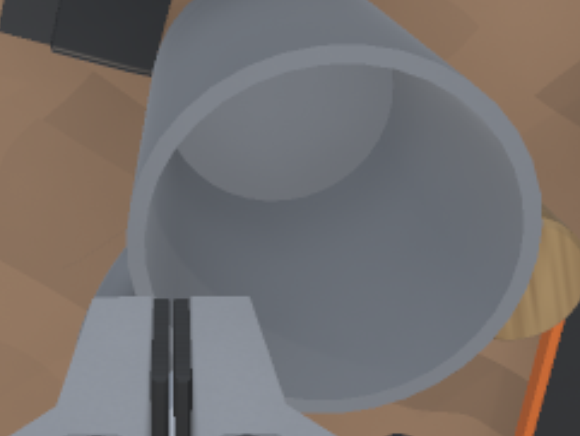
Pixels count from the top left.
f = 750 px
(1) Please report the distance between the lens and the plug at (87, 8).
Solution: 7.0 inches
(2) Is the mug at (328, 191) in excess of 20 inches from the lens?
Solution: nope
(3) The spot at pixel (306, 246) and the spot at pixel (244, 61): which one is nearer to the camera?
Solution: the spot at pixel (244, 61)
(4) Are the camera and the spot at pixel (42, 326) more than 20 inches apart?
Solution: nope
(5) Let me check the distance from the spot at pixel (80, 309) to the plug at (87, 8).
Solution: 3.8 inches
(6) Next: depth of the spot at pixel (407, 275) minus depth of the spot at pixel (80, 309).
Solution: -2.5 inches
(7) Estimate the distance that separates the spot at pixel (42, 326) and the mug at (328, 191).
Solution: 3.9 inches
